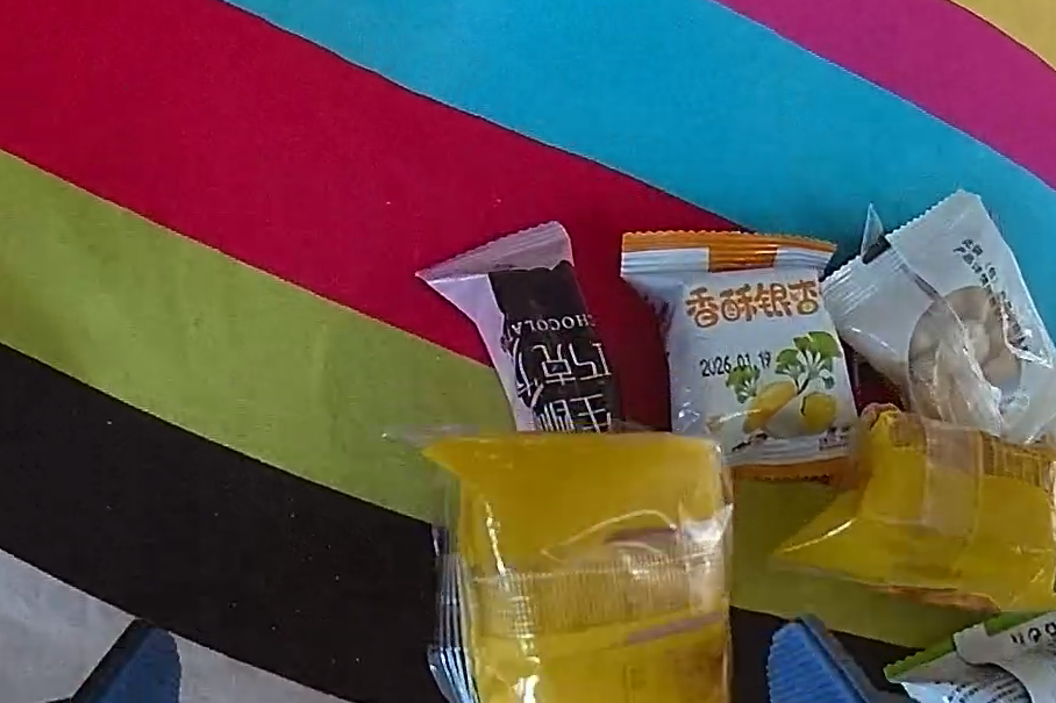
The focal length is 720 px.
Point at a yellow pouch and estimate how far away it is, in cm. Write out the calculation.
Position in the image: (592, 545)
Edge pixels: (460, 632), (728, 600)
Size in the image = √((728 - 460)² + (632 - 600)²) = 270 px
Actual size ≈ 4.8 cm
Depth = focal length · actual size / size in the image = 720 · 4.8 / 270 = 12.8 cm
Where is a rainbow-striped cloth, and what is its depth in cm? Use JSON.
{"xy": [23, 136], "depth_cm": 13.8}
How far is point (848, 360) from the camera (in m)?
0.182
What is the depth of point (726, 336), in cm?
17.1
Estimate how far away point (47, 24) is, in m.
0.140
